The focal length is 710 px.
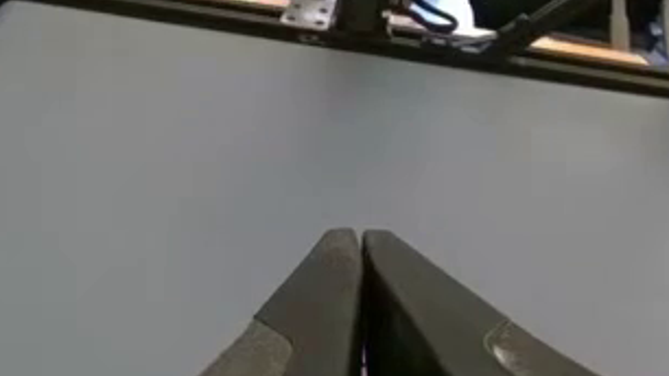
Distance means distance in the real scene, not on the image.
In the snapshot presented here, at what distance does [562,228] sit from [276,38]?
14.96 inches

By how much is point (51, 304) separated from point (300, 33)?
1.529 ft

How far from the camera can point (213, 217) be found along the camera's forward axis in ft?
1.342

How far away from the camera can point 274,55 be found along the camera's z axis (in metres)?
0.690

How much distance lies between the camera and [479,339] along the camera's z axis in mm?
72

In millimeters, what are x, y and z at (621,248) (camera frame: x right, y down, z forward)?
(180, 37, 459)

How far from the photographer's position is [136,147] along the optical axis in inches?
18.59

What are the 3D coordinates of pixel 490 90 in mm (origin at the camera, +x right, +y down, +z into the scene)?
(151, -95, 693)

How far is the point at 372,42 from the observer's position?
72.3 centimetres

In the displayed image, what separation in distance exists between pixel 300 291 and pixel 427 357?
1.9 centimetres

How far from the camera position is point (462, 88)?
68.8 cm

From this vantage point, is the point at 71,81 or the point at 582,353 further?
the point at 71,81

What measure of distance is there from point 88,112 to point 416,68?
1.139ft

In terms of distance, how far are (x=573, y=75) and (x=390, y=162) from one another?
0.317 metres

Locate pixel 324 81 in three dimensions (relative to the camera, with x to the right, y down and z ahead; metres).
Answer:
(-0.010, -0.097, 0.642)

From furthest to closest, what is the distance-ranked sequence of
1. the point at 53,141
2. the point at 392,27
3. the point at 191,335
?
the point at 392,27
the point at 53,141
the point at 191,335

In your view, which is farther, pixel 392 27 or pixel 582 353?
pixel 392 27

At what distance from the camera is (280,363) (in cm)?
6.6

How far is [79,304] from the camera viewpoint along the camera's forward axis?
32.5cm

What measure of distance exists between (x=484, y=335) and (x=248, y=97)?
52.3 cm

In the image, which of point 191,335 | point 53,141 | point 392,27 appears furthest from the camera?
point 392,27

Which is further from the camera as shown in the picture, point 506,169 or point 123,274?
point 506,169

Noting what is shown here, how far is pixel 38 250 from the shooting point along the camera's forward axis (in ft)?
1.163
